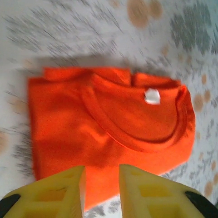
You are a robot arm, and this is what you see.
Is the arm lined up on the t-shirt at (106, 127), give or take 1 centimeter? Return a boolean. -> false
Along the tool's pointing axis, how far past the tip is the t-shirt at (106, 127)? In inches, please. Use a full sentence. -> Moving straight along its axis, the tool tip reaches the level of the t-shirt at (106, 127) after 3.6 inches.
